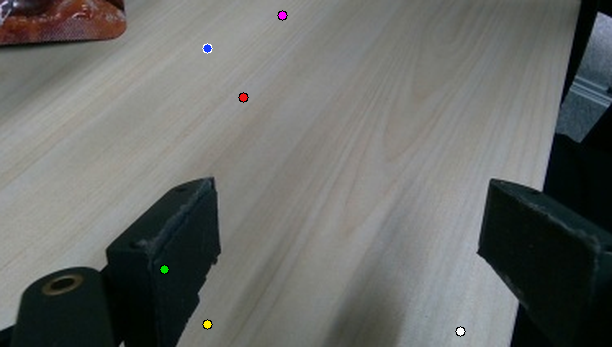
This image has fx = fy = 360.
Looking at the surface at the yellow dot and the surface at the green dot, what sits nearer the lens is the surface at the green dot.
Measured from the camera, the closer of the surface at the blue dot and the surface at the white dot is the surface at the white dot.
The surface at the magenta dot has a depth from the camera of 20.4 centimeters.
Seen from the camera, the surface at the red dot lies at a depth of 17.0 centimeters.
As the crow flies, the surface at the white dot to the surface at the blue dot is 17.2 centimeters.
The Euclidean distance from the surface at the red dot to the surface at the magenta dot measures 6.6 centimeters.
